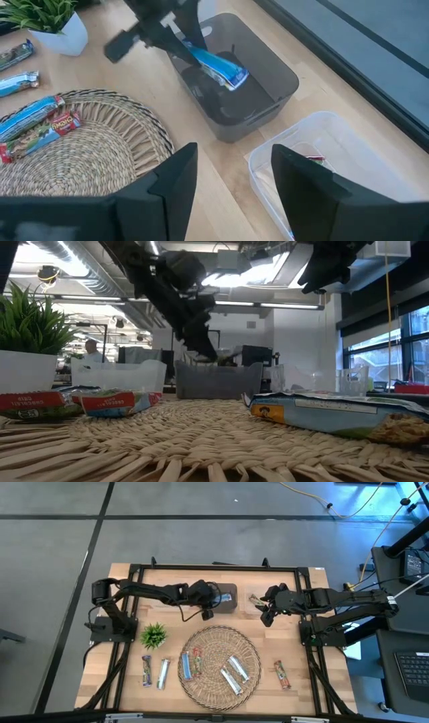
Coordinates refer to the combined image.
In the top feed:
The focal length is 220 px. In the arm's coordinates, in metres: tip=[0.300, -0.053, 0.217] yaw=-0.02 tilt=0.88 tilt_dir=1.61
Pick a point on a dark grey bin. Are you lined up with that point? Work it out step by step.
Dark grey bin: at (258, 94)
Where the gripper would land if lowered vertically: (233, 213)
Gap right in the picture: about 0.054 m
Gap up in the picture: about 0.198 m
Picture right, in the arm's axes = (cos(yaw), sin(yaw)) = (cos(-0.02), sin(-0.02)) = (1.000, -0.020)
Picture up, in the arm's axes = (-sin(yaw), cos(yaw)) = (0.020, 1.000)
Move = gap right * picture right + gap up * picture up = 0.054 * (1.000, -0.020) + 0.198 * (0.020, 1.000) = (0.058, 0.197) m
Goal = tip + move = (0.300, -0.053) + (0.058, 0.197) = (0.358, 0.144) m
Distance to move = sqrt(0.058^2 + 0.197^2) = 0.205 m
Lined up (within 0.02 m)? 0.205 >= 0.02, so no
